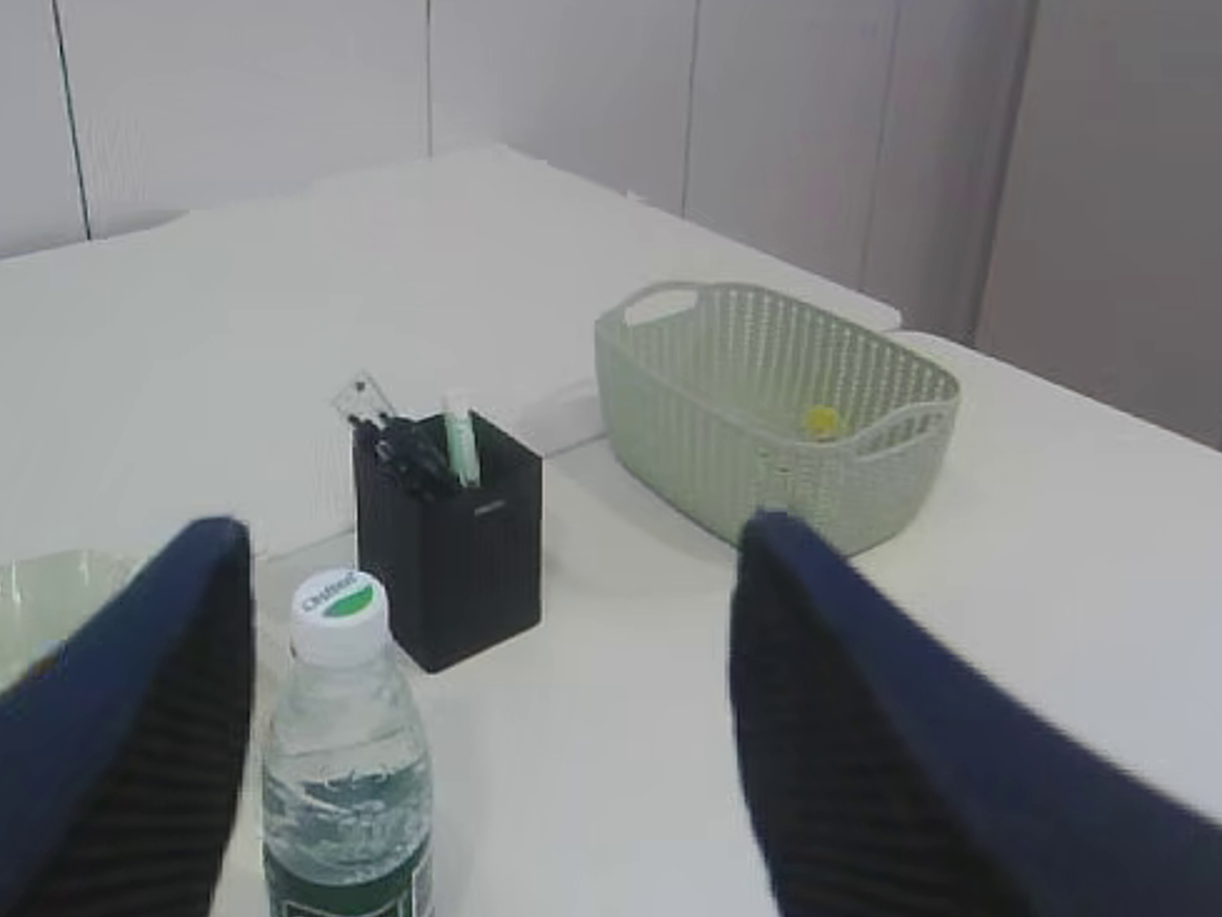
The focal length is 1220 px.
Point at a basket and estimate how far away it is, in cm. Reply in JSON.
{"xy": [768, 406], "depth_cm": 85.6}
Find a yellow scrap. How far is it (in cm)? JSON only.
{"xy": [820, 421], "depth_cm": 80.6}
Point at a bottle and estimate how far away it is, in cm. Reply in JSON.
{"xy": [343, 768], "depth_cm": 41.2}
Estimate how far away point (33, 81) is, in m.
1.139
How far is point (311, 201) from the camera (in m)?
1.292
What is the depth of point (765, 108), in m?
1.665
